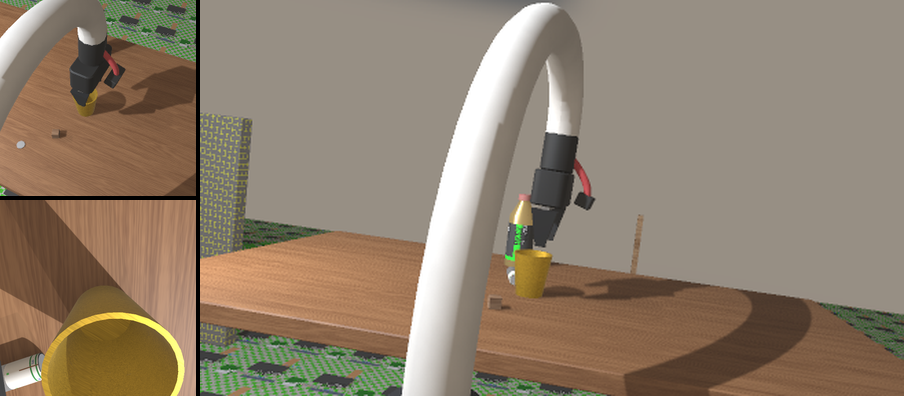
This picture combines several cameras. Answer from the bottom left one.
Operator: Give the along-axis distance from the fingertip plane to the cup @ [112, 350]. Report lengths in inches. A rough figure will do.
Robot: 3 inches
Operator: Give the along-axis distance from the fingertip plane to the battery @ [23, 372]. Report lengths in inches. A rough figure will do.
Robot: 3 inches
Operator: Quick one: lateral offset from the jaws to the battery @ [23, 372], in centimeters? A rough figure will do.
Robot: left 6 centimeters
